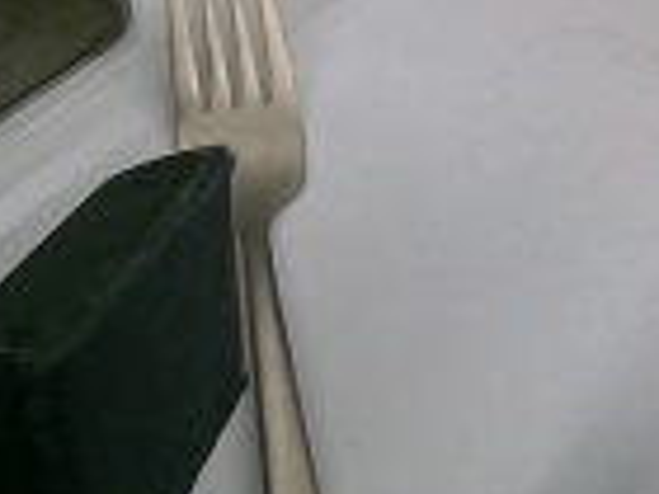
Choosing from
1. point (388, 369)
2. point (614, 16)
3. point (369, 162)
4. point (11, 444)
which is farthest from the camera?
point (614, 16)

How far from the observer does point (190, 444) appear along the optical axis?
0.091 m

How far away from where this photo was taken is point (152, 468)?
0.084 meters

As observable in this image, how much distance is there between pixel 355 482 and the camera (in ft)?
0.537

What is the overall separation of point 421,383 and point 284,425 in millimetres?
23

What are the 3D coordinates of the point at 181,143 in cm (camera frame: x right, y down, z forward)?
(-2.8, -2.0, 20.2)

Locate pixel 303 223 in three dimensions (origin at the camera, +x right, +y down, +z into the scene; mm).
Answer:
(-4, -5, 193)

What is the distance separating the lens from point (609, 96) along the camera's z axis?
0.208 meters

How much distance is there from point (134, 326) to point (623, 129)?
0.146 meters

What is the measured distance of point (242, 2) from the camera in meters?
0.227

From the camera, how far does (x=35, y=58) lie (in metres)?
0.207

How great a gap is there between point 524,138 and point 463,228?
0.086 feet

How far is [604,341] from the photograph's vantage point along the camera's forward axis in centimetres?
17.5

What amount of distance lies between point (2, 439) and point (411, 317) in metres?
0.114

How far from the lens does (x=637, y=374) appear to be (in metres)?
0.171

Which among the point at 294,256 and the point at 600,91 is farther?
the point at 600,91

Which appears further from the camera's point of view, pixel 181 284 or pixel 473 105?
pixel 473 105
